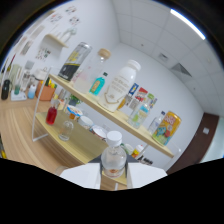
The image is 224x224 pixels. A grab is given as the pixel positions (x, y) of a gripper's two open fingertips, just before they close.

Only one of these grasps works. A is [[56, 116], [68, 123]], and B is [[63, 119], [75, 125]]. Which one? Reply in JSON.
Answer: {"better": "B", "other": "finger_hits_object"}

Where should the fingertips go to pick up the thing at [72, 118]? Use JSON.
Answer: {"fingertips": [[61, 119], [76, 126]]}

